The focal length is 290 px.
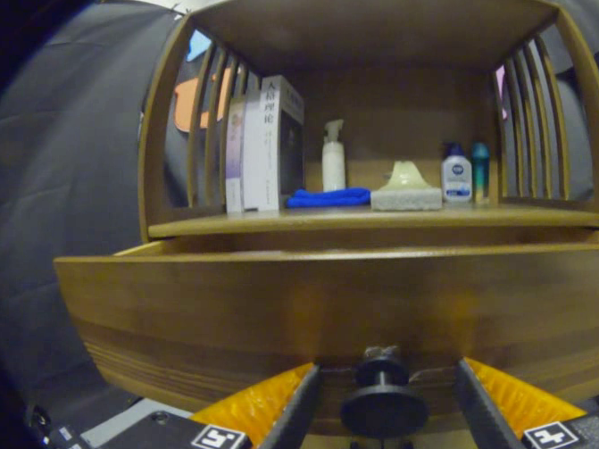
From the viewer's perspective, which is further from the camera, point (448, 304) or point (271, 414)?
point (448, 304)

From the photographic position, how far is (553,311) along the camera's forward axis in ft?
0.329

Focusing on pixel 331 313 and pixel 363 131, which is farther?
pixel 363 131

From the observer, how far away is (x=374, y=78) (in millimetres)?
546

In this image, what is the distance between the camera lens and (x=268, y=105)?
45.3 centimetres

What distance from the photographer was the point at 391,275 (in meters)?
0.123

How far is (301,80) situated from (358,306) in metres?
0.630

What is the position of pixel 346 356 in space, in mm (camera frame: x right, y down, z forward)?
(21, 79, 135)

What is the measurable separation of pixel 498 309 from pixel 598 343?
97 millimetres

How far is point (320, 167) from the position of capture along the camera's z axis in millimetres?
606

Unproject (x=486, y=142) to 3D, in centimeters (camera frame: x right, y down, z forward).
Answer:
(37.6, -21.5, 49.2)

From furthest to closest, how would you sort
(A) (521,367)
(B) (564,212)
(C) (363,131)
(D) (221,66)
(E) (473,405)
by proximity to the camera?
(C) (363,131) > (D) (221,66) > (B) (564,212) > (A) (521,367) > (E) (473,405)

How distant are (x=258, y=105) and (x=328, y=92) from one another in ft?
0.668

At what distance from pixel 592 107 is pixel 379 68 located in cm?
46.9

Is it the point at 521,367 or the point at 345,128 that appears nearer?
the point at 521,367

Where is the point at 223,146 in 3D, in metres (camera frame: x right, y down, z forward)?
(-0.144, -0.157, 0.487)

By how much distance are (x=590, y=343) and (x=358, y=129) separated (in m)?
0.577

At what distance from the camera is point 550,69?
0.240 metres

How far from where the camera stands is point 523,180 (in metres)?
0.385

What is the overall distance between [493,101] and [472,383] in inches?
25.24

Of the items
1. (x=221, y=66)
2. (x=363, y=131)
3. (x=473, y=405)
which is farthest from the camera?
(x=363, y=131)

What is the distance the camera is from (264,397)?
4.08 inches

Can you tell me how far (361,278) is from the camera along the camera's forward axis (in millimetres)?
127
